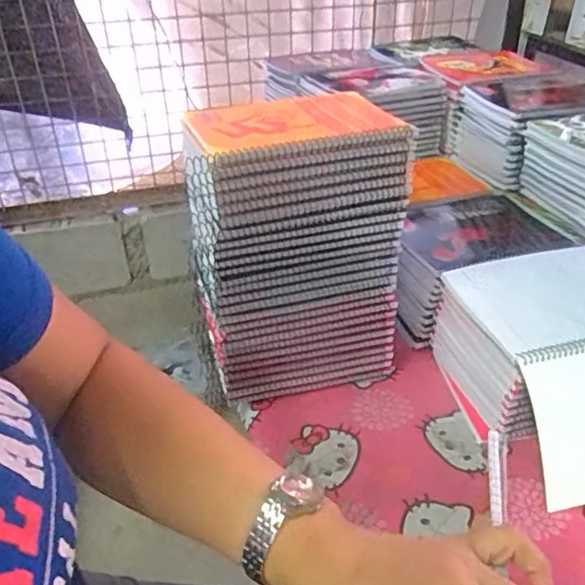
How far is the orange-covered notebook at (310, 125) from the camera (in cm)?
56.9
